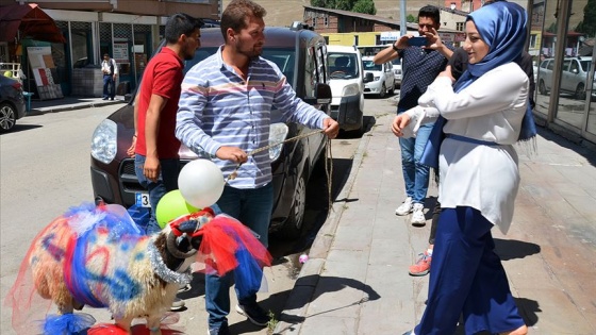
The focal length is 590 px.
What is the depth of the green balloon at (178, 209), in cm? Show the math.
Endpoints: (159, 227), (198, 208)
True span ≈ 21.2 cm
Span in pixels = √((198 − 159)² + (227 − 208)²) = 43 px
Distance from the camera = focal length × true span ÷ span in pixels = 590 × 21.2 ÷ 43 = 290.9 cm
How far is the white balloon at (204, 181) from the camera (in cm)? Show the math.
Endpoints: (201, 158), (201, 209)
True span ≈ 23.9 cm
Span in pixels = 209 − 158 = 51 px
Distance from the camera = focal length × true span ÷ span in pixels = 590 × 23.9 ÷ 51 = 276.5 cm
